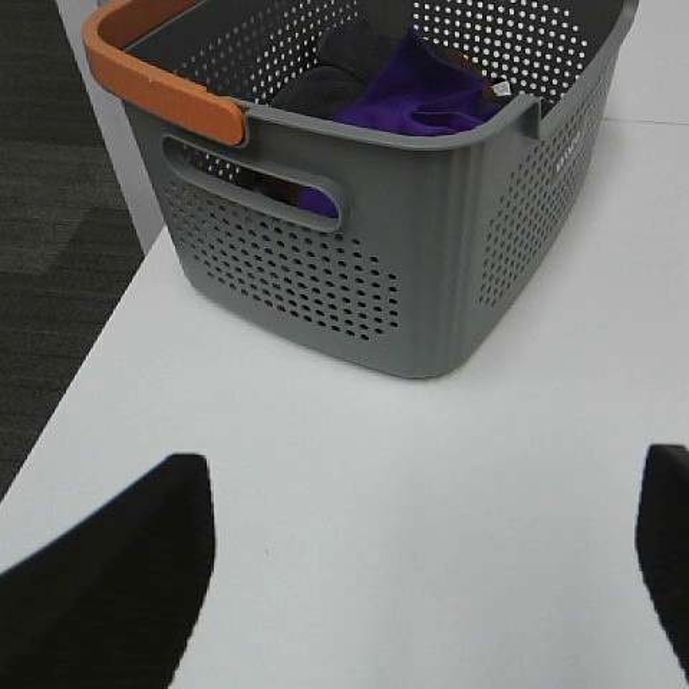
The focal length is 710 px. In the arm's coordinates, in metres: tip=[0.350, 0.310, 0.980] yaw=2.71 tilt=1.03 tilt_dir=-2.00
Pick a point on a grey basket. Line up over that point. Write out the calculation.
Grey basket: pixel (383, 274)
Where the gripper would land: below the image
Offset right in the image ≈ -0.017 m
Offset up in the image ≈ 0.211 m
Image right, in the arm's axes = (cos(yaw), sin(yaw)) = (cos(2.71), sin(2.71)) = (-0.908, 0.418)
Image up, in the arm's axes = (-sin(yaw), cos(yaw)) = (-0.418, -0.908)
Move = offset right * image right + offset up * image up = -0.017 * (-0.908, 0.418) + 0.211 * (-0.418, -0.908) = (-0.073, -0.199) m
New position = tip + move = (0.350, 0.310) + (-0.073, -0.199) = (0.277, 0.111) m
Distance to move = sqrt((-0.073)^2 + (-0.199)^2) = 0.212 m
Lined up before moving (within 0.02 m)? 0.212 >= 0.02, so no
